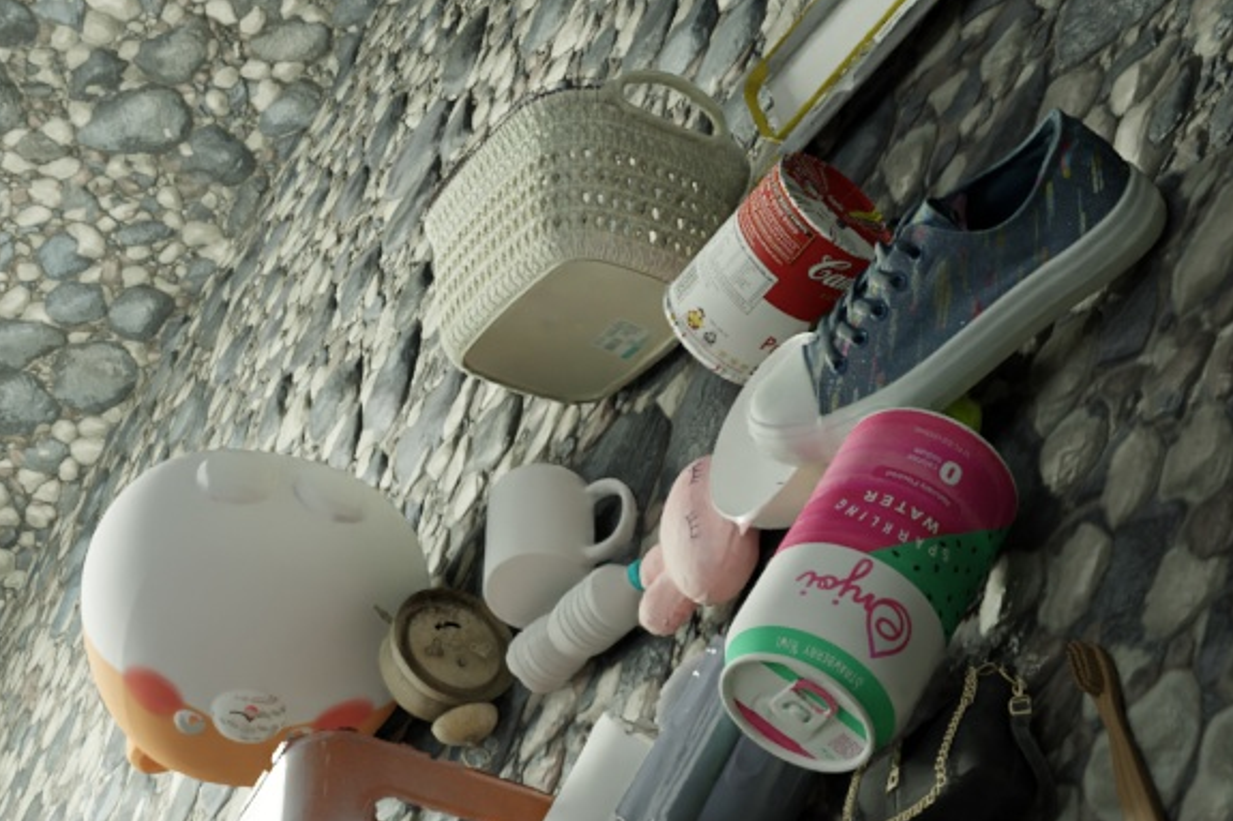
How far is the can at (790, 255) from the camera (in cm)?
118.6
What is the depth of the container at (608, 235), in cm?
137.8
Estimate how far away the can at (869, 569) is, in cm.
89.6
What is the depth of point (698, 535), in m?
1.133
